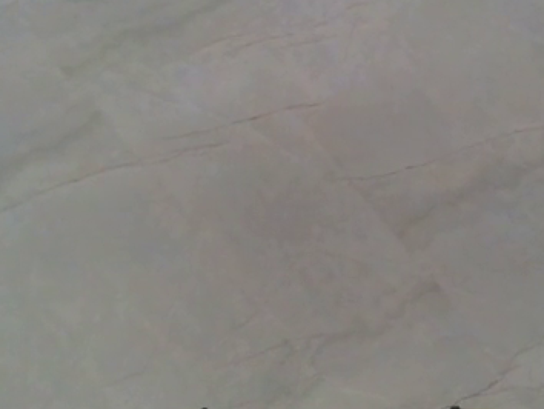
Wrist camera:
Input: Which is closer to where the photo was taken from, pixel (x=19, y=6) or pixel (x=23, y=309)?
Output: pixel (x=23, y=309)
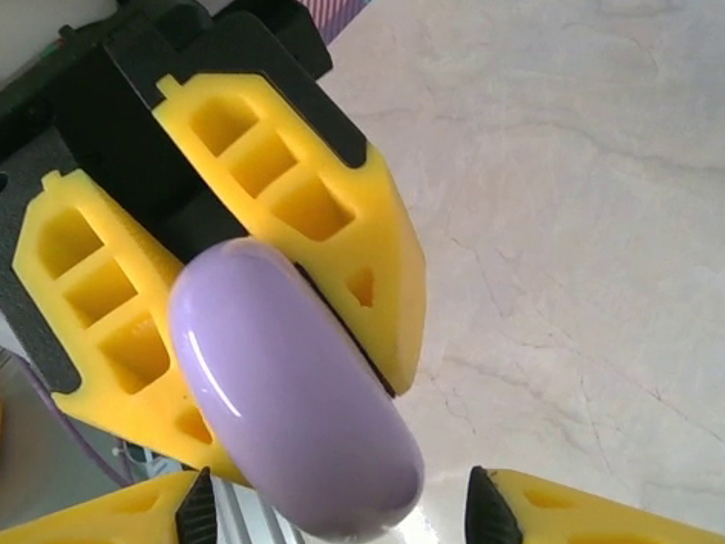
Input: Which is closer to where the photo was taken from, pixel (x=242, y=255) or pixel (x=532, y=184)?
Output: pixel (x=242, y=255)
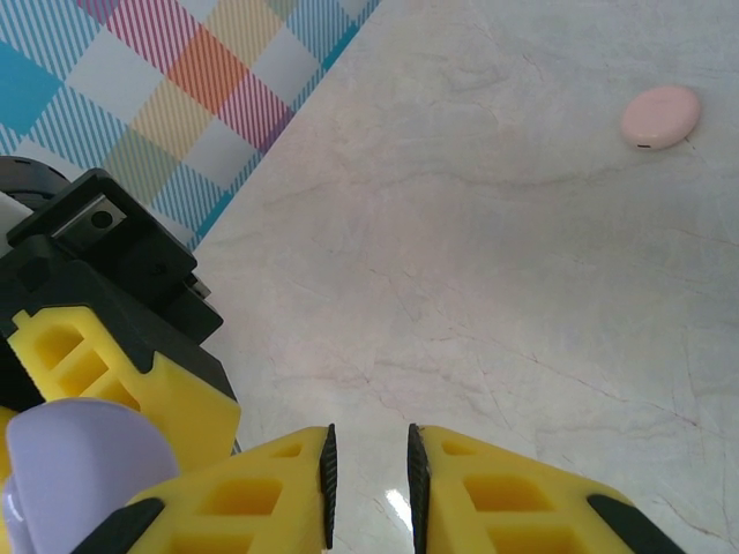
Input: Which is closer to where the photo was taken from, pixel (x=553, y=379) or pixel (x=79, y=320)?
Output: pixel (x=79, y=320)
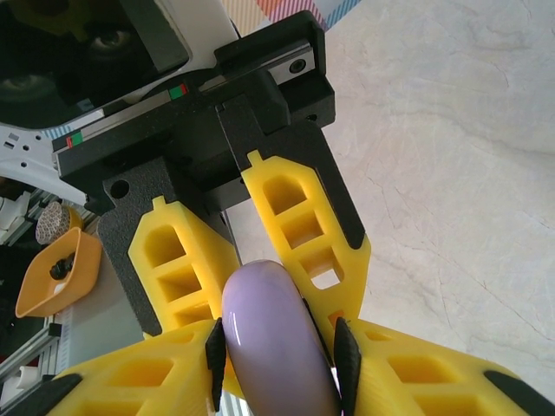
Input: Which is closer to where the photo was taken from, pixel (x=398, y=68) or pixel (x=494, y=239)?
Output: pixel (x=494, y=239)
